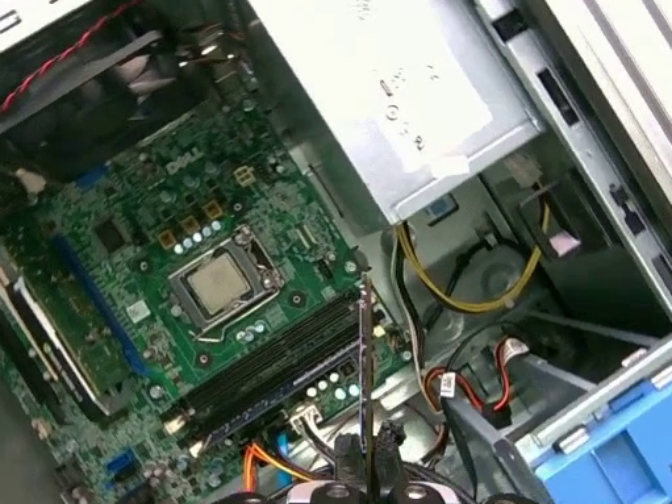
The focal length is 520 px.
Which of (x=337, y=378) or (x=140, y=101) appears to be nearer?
(x=140, y=101)

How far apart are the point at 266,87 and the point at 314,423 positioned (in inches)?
8.59

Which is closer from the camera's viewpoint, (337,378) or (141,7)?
(141,7)

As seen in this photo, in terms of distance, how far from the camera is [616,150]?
8.49 inches

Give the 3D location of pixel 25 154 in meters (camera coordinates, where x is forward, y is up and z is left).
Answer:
(0.237, 0.045, 0.143)

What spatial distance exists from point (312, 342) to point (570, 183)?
199mm

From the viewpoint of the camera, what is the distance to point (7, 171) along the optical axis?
0.317m

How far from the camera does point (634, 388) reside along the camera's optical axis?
0.221 metres

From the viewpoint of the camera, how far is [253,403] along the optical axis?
0.344m

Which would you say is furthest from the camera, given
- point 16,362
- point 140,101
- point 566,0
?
point 16,362

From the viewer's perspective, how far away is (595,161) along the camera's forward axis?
21.7 cm

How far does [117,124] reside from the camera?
0.269 metres

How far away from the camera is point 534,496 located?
0.758 ft

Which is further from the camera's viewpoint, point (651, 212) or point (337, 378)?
point (337, 378)

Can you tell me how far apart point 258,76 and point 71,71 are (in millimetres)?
150

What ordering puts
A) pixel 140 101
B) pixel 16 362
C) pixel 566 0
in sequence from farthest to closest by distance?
pixel 16 362
pixel 140 101
pixel 566 0

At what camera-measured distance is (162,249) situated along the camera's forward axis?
353 millimetres

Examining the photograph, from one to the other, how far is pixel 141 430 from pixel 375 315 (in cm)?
17.6

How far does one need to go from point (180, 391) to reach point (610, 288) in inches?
10.71

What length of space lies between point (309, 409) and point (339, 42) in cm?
22.3

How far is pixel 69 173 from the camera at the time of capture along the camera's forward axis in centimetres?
28.3

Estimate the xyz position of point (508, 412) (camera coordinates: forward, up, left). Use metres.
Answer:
(0.294, -0.091, -0.098)

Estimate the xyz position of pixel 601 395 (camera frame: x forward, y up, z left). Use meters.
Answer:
(0.216, -0.060, -0.111)
